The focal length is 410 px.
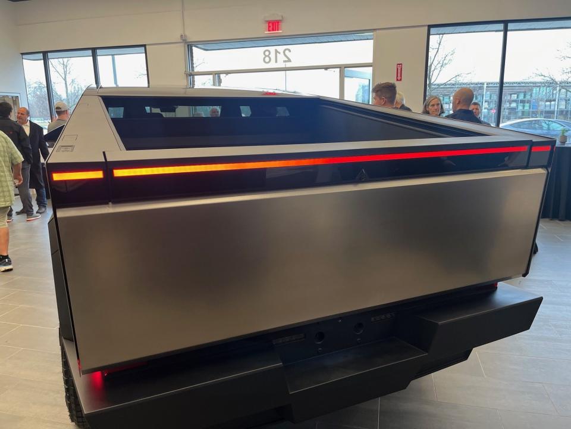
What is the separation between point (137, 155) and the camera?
111 centimetres

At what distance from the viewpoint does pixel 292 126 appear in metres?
2.58

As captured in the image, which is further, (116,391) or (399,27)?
(399,27)

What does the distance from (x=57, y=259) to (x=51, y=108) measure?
11.7m

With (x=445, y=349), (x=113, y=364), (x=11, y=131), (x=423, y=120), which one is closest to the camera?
(x=113, y=364)

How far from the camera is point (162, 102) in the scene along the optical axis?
239 cm

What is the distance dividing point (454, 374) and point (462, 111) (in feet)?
9.72

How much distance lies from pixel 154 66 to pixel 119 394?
10302 mm

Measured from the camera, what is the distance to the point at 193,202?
3.70ft

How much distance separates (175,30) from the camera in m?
9.78

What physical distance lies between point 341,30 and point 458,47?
2.50 metres

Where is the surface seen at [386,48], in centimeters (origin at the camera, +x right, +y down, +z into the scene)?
(217, -354, 880)

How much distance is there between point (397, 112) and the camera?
2180 millimetres

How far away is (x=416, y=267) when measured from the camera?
1488 mm

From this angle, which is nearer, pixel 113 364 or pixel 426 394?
pixel 113 364

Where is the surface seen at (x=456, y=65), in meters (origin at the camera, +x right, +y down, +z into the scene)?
(3.65, -3.18, 8.79)

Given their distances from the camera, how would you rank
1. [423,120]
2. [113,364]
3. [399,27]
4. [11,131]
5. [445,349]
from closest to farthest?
[113,364] → [445,349] → [423,120] → [11,131] → [399,27]

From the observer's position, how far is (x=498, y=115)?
8.71 m

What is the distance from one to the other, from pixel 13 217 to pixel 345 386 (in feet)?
25.7

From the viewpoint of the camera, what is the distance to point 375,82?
909cm

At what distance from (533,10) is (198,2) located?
7.05m

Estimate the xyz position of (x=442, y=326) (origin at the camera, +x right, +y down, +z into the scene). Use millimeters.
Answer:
(578, 410, 1512)

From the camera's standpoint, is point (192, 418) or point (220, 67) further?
point (220, 67)
